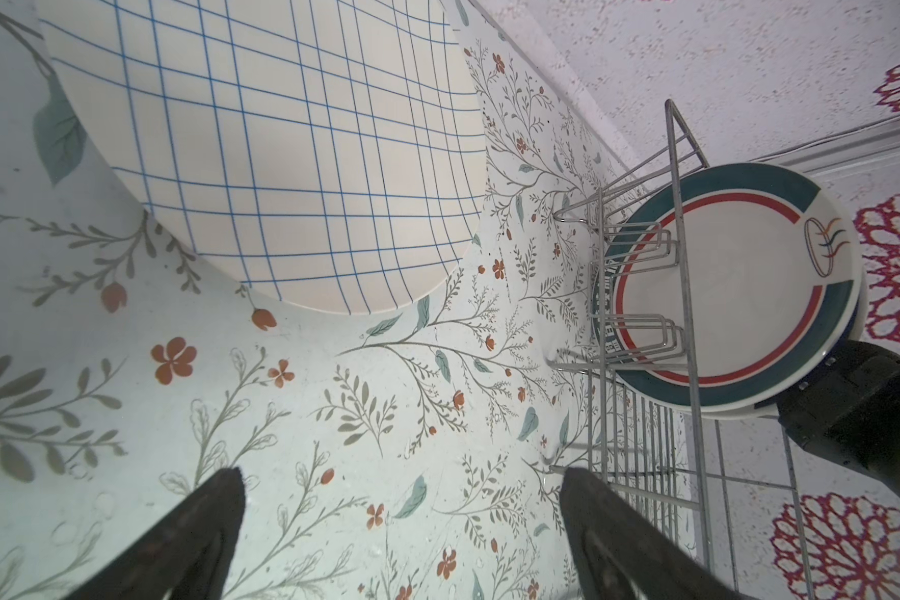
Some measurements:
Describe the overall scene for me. A cream plate with a blue grid pattern lies on a pale surface printed with leaves and flowers. Beside it, a metal wire rack holds a plate with a dark green and red rim. Dark gripper fingers reach in from the bottom edge, and another dark object touches the plate in the rack.
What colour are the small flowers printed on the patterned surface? The small flowers are orange-red.
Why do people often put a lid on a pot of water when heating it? So it boils faster
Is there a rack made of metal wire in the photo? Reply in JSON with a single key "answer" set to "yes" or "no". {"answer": "yes"}
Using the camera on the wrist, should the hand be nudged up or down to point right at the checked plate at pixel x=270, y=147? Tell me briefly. Go up.
